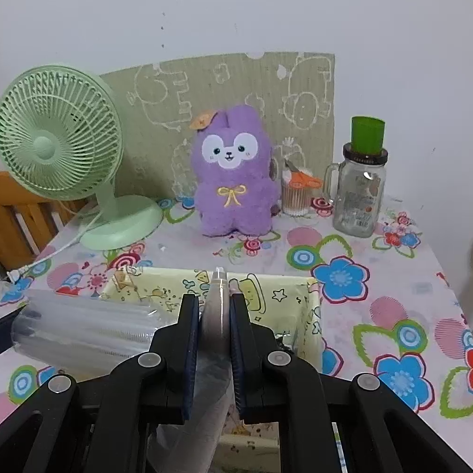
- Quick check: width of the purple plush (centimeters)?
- I'd say 11.6 cm.
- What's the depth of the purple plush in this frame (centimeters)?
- 43.9 cm.
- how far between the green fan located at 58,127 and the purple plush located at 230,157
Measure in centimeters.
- Estimated: 25.8 cm.
